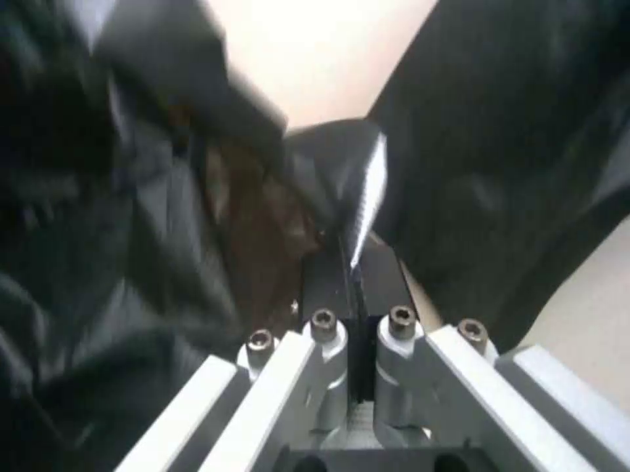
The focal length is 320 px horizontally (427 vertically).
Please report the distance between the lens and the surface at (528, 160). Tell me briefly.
28.9 cm.

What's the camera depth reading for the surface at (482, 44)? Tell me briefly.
Roughly 27.5 cm from the viewpoint.

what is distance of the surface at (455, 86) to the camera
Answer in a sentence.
It's 29.2 cm away.

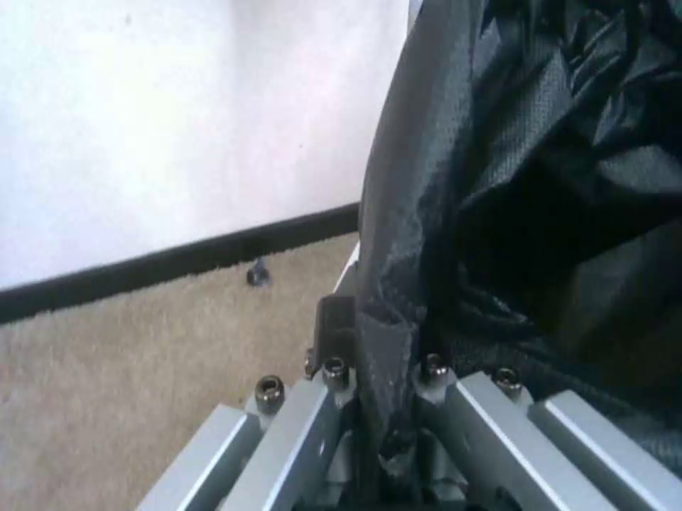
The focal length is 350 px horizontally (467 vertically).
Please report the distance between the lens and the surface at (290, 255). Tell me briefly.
65.4 cm.

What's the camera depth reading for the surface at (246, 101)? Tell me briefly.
Roughly 47.0 cm from the viewpoint.

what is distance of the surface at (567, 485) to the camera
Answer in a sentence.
It's 6.3 cm away.

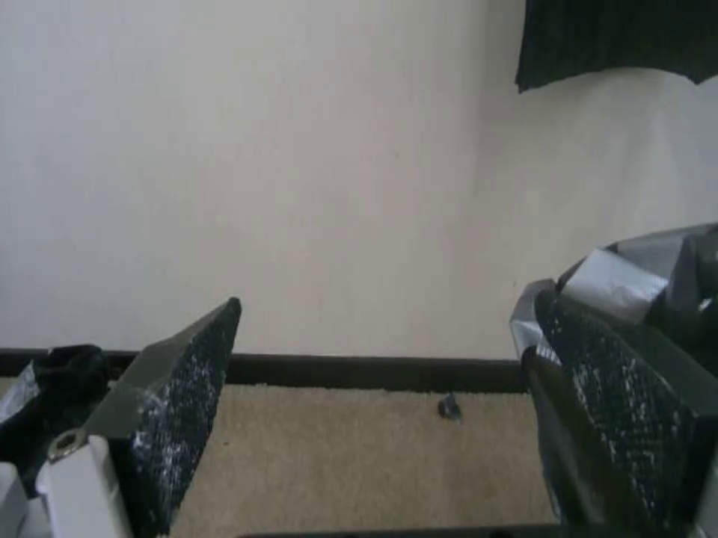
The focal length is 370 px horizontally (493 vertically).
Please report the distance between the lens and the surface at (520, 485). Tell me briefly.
53.8 cm.

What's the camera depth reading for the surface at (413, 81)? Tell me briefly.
Roughly 46.3 cm from the viewpoint.

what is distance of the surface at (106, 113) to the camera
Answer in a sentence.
It's 49.5 cm away.

